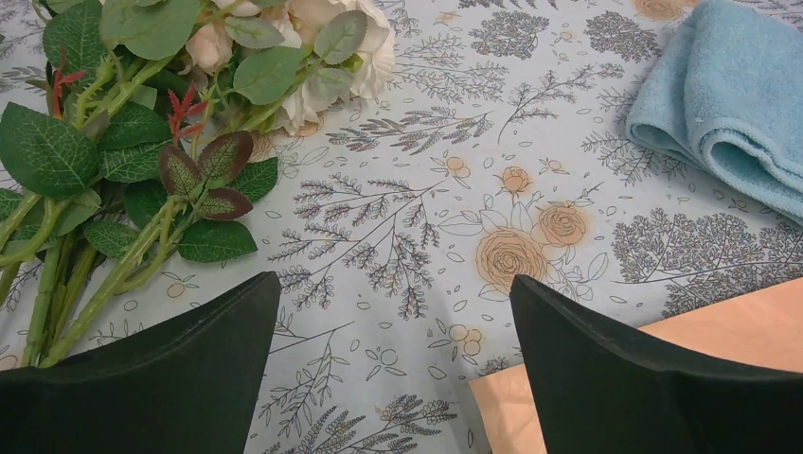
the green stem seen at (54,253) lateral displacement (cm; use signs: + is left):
16.1
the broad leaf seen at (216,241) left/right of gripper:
left
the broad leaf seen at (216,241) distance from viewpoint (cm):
20.7
